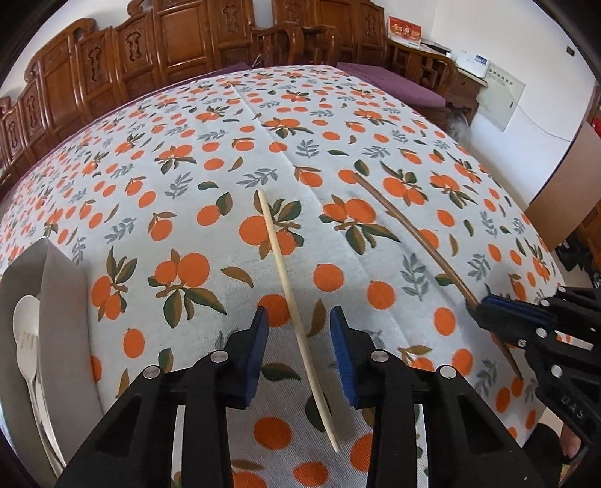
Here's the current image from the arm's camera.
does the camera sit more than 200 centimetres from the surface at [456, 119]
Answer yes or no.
no

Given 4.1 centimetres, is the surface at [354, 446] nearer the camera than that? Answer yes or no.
no

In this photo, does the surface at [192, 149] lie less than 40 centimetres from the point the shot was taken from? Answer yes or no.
yes

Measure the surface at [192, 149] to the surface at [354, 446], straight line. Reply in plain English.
The surface at [192, 149] and the surface at [354, 446] are 30.6 centimetres apart.

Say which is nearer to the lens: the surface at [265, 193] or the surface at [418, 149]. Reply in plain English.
Of the surface at [265, 193] and the surface at [418, 149], the one in front from the camera's view is the surface at [265, 193].

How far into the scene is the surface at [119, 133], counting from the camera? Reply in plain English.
Measured from the camera, the surface at [119, 133] is 27.2 centimetres away.

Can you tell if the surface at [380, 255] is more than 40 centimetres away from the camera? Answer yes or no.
no

